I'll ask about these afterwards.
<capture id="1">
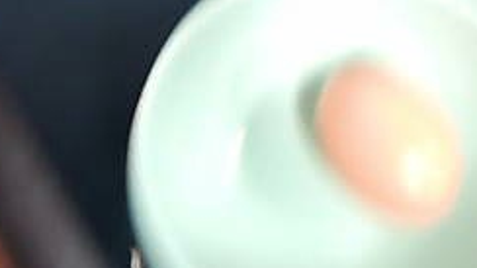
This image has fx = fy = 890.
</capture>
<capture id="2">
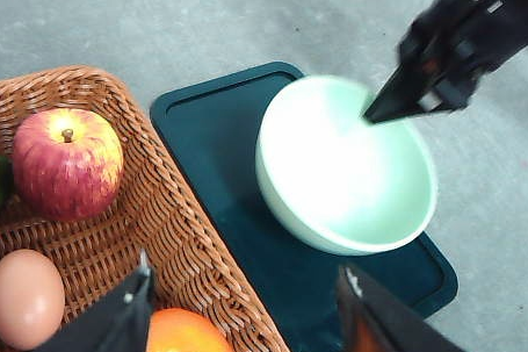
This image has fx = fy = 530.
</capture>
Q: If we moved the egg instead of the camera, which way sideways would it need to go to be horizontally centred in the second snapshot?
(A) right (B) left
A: (A) right
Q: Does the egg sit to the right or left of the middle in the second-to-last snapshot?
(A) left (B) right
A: (B) right
